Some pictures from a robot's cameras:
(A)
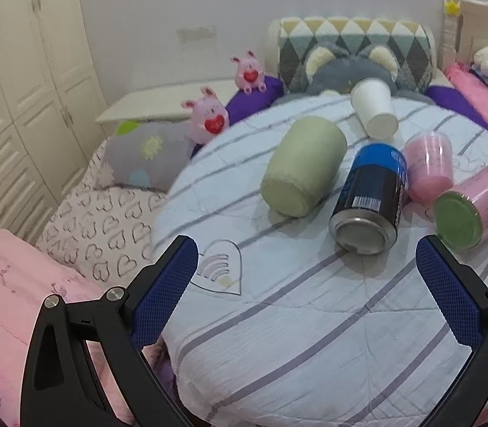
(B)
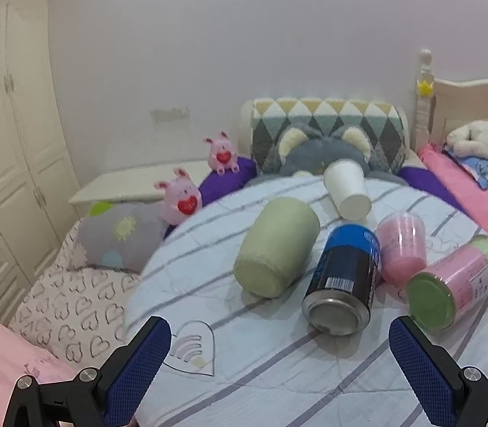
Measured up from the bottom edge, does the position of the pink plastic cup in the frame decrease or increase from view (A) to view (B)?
decrease

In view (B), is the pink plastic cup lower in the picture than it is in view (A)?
yes

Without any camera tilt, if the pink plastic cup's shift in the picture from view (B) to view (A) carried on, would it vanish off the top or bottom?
top

